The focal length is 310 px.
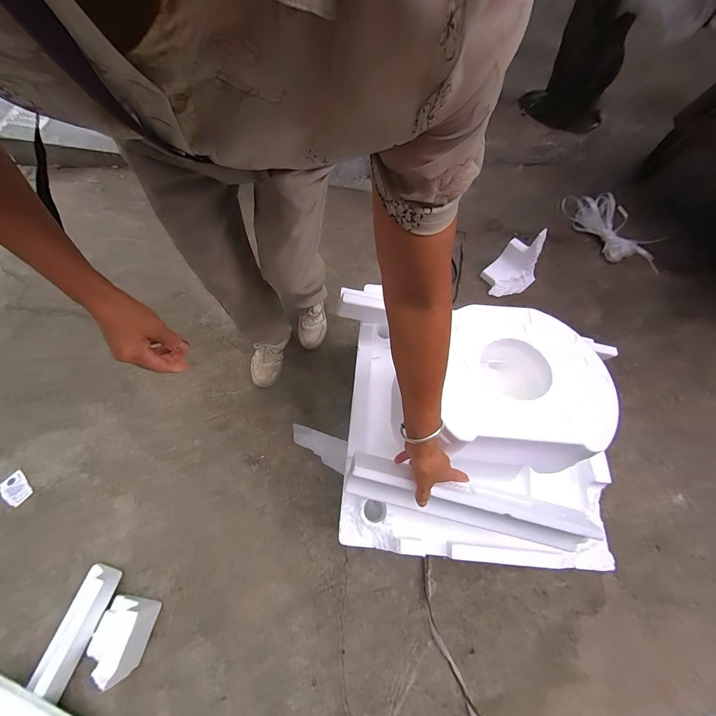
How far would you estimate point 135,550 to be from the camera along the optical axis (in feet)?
2.51

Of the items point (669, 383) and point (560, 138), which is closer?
point (669, 383)

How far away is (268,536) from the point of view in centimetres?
80.2

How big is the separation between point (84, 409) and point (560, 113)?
220.8cm

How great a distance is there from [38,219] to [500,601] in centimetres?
110.3

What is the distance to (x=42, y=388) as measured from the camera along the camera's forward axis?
0.94m

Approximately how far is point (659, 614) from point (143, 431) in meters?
1.46

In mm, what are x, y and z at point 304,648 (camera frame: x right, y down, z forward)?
(-122, 662, 708)

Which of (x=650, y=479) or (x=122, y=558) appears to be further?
(x=650, y=479)

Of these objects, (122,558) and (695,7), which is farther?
(695,7)

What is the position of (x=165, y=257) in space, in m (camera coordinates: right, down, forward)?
(-0.788, -0.411, 1.270)

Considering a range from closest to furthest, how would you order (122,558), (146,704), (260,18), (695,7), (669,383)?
(260,18), (146,704), (122,558), (669,383), (695,7)

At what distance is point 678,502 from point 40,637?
1.66 metres

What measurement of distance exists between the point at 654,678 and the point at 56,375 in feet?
5.84

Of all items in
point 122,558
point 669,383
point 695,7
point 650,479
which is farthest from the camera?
point 695,7

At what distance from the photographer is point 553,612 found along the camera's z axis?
76.5cm

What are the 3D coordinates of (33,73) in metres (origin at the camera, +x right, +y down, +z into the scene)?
(-0.198, -0.173, 0.189)

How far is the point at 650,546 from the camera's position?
2.795 feet

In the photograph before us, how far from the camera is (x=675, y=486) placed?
0.90 meters

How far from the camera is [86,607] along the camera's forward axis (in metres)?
0.66

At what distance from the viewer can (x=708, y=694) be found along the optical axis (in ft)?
2.35

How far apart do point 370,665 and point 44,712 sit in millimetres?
615

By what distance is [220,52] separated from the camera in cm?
17.8
